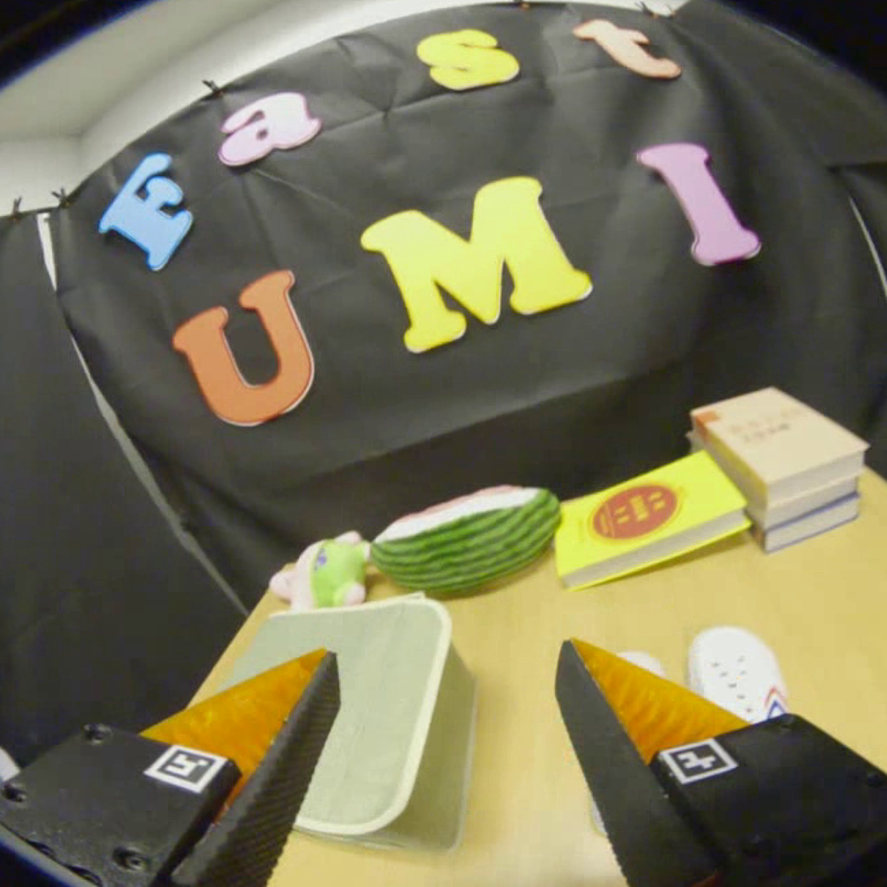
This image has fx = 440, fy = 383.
**Question:** Give an estimate of the overall length of the green striped plush toy at (476, 537).
A) 0.525 m
B) 0.285 m
**Answer:** B

**Question:** Tell me how far into the scene the green striped plush toy at (476, 537) sits, measured from the camera.
A) 1.061 m
B) 0.592 m
**Answer:** B

